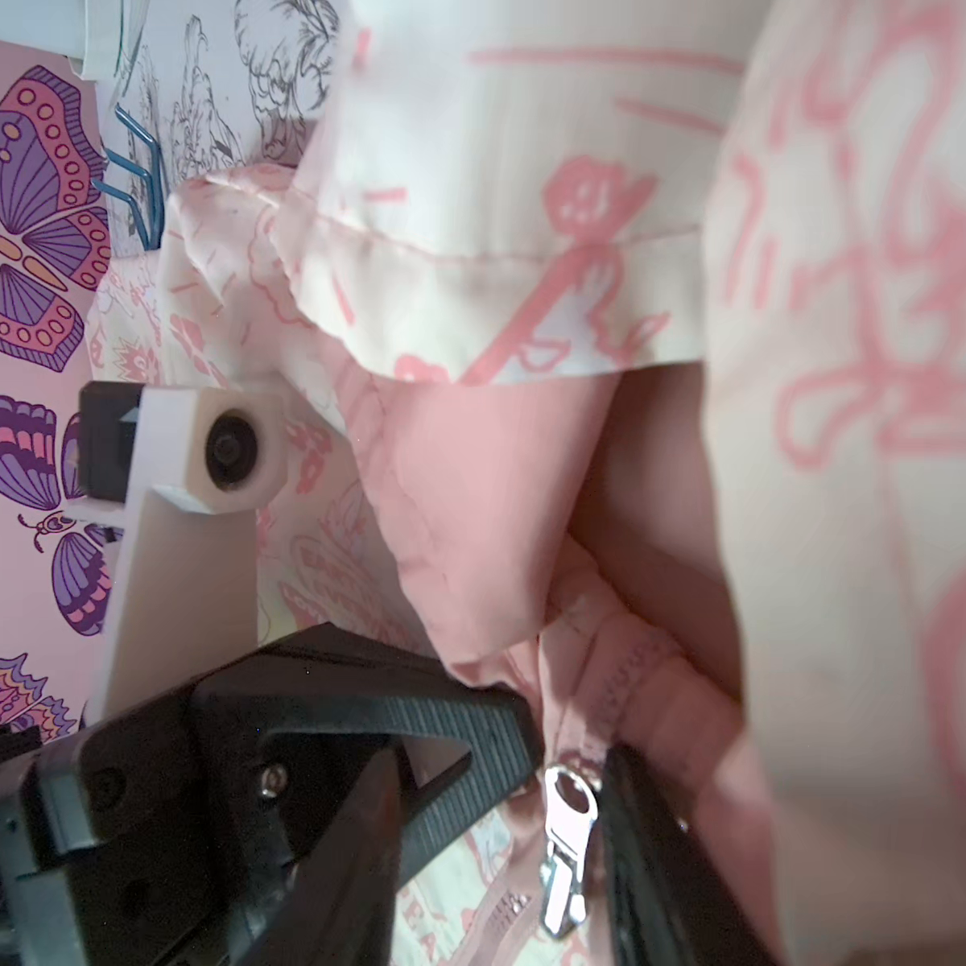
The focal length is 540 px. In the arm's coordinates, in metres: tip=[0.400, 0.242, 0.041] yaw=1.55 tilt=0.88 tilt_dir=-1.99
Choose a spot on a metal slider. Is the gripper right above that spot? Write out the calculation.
Metal slider: at (568, 790)
Going straight down, the gripper lands at: (534, 763)
Gap right in the picture ≈ -0.002 m
Gap up in the picture ≈ -0.013 m
Picture right, in the arm's axes = (cos(yaw), sin(yaw)) = (cos(1.55), sin(1.55)) = (0.021, 1.000)
Picture up, in the arm's axes = (-sin(yaw), cos(yaw)) = (-1.000, 0.021)
Move = gap right × picture right + gap up × picture up = -0.002 × (0.021, 1.000) + (-0.013) × (-1.000, 0.021) = (0.013, -0.002) m
Goal = tip + move = (0.400, 0.242) + (0.013, -0.002) = (0.413, 0.240) m
Distance to move = √(0.013² + (-0.002)²) = 0.013 m
Lined up (within 0.02 m)? 0.013 < 0.02, so yes
